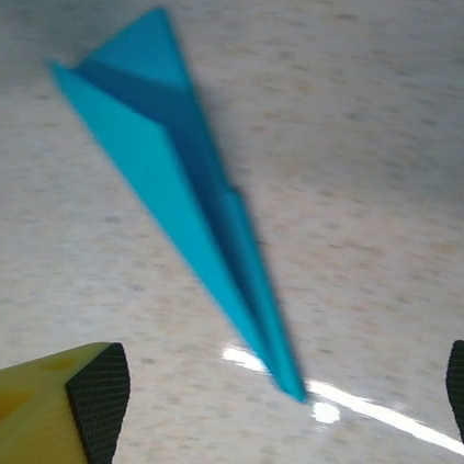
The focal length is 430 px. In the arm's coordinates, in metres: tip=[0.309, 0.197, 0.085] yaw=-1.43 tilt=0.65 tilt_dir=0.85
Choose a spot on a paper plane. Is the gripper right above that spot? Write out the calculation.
Paper plane: pixel (131, 91)
Going straight down, the gripper lands at: (378, 299)
Gap right in the image ≈ -0.120 m
Gap up in the image ≈ 0.094 m
Image right, in the arm's axes = (cos(yaw), sin(yaw)) = (cos(-1.43), sin(-1.43)) = (0.140, -0.990)
Image up, in the arm's axes = (-sin(yaw), cos(yaw)) = (0.990, 0.140)
Move = gap right × image right + gap up × image up = -0.120 × (0.140, -0.990) + 0.094 × (0.990, 0.140) = (0.076, 0.132) m
Target = tip + move = (0.309, 0.197) + (0.076, 0.132) = (0.385, 0.329) m
Distance to move = √(0.076² + 0.132²) = 0.152 m
Lined up (within 0.02 m)? 0.152 ≥ 0.02, so no
